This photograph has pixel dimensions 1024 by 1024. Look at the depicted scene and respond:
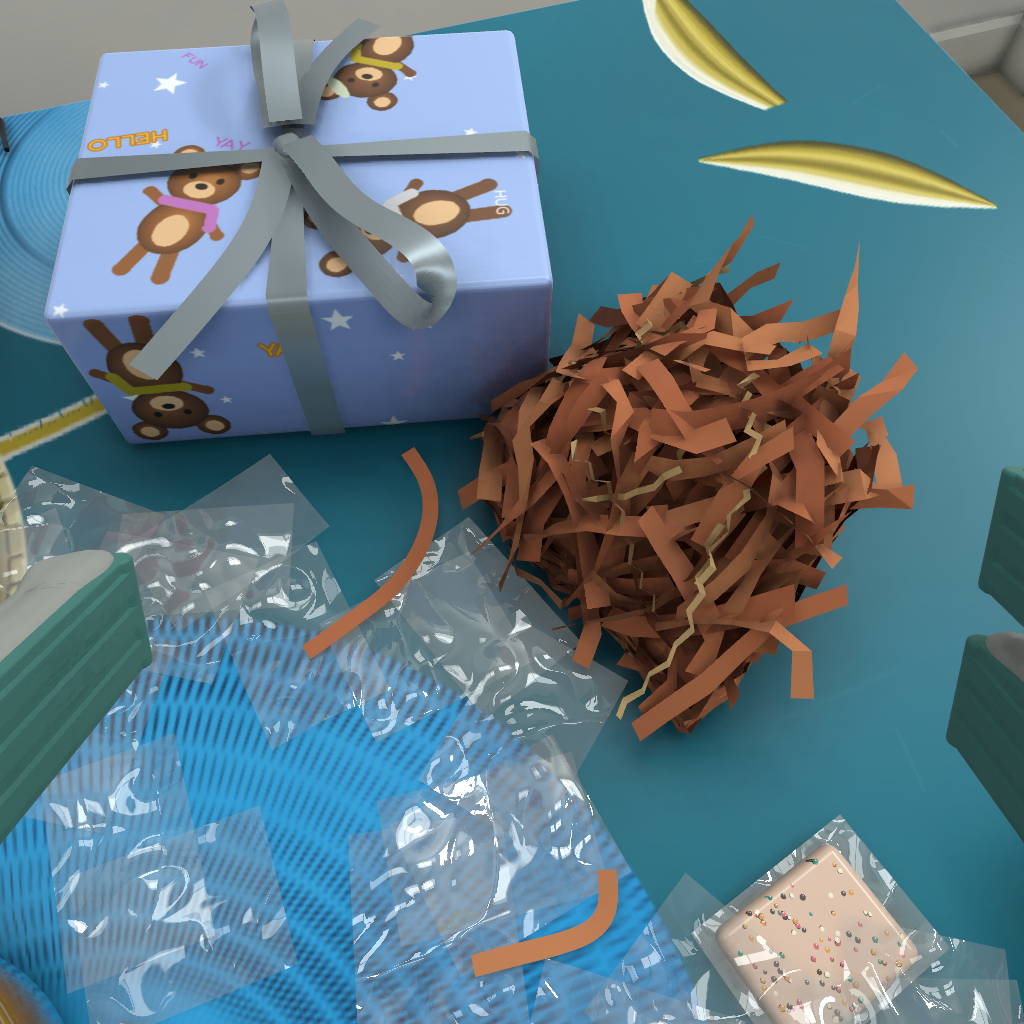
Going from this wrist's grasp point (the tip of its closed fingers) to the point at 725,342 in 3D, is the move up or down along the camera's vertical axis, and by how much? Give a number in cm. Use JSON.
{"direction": "up", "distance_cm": 6.4}

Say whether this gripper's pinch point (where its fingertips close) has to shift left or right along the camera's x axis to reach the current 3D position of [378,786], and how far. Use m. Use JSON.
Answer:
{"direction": "left", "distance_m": 0.046}

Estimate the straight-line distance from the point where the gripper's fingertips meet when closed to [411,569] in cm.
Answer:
17.2

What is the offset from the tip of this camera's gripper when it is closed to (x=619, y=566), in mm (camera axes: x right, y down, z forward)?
(27, 3, 138)

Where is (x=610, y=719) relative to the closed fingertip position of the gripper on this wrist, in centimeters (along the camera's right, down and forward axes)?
(2.5, 5.1, 14.5)

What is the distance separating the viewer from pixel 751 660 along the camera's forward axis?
9.90 inches

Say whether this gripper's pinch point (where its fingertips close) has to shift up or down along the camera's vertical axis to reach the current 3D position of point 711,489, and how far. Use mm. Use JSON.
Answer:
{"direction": "up", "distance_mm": 20}

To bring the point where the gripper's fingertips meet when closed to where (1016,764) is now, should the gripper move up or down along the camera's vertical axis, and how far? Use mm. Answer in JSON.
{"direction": "down", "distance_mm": 19}

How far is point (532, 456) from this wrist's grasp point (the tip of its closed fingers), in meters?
0.143

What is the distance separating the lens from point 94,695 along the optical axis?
0.117m

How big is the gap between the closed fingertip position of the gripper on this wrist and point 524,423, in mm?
150

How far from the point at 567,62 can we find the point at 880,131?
153 mm

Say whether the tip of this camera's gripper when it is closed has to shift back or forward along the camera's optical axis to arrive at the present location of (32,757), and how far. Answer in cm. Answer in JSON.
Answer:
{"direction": "back", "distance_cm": 2.5}

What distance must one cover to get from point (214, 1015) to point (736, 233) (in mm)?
340

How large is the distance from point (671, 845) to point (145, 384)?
222 mm

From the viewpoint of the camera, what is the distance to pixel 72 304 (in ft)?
0.874

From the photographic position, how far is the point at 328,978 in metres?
0.240

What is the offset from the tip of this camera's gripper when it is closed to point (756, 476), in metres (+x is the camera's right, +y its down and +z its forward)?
(0.060, -0.023, 0.106)

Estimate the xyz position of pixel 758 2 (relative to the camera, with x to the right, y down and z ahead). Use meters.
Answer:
(0.129, -0.267, 0.462)

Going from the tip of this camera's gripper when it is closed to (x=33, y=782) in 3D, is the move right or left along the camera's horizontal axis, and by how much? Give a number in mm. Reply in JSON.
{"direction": "left", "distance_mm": 62}
